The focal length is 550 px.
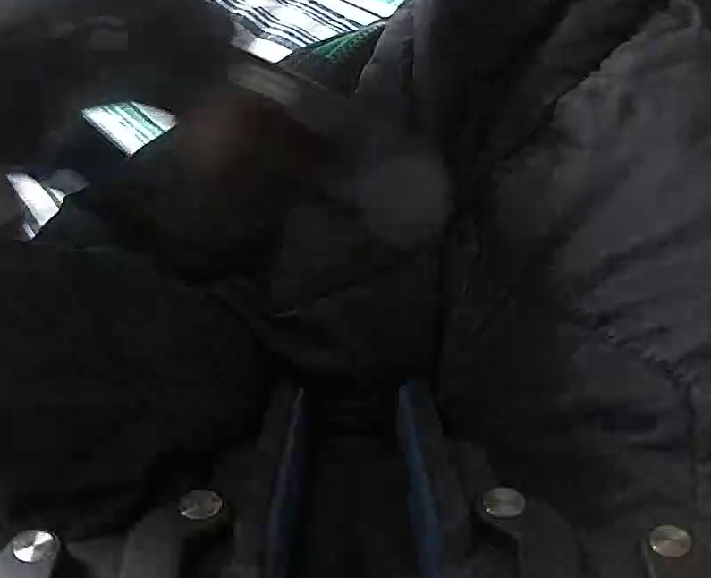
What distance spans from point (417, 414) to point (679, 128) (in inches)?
4.14

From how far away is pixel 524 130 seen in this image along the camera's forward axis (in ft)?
0.48

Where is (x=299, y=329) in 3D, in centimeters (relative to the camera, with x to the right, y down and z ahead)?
(-1.2, 0.9, 12.0)

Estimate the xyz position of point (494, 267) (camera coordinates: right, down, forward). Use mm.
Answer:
(36, -5, 137)

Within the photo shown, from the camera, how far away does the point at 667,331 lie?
0.385ft

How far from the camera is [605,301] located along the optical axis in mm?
126

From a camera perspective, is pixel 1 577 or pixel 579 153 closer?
pixel 1 577

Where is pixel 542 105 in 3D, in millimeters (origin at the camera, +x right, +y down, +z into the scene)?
(55, -53, 146)

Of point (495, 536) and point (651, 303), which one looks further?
point (651, 303)

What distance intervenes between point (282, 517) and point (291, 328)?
0.05 meters

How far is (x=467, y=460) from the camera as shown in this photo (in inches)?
3.51

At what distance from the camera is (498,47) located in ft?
0.47

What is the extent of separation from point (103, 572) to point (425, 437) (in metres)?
0.06

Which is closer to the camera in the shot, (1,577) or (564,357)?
(1,577)

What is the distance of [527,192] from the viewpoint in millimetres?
139

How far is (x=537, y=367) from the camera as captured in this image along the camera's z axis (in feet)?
0.42

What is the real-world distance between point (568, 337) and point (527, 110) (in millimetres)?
67

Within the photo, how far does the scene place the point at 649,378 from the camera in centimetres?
11.8

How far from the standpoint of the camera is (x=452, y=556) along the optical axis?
0.226 feet

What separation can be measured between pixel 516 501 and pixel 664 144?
0.11 meters

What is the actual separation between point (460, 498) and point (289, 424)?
0.124 ft
